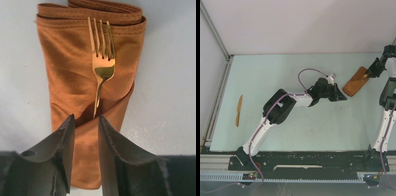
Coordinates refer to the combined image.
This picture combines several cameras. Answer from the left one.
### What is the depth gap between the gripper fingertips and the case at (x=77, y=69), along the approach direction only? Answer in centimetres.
About 5.1 centimetres

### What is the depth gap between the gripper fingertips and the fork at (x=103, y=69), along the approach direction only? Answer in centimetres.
About 3.7 centimetres

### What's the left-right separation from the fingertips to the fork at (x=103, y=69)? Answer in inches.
0.6 inches right

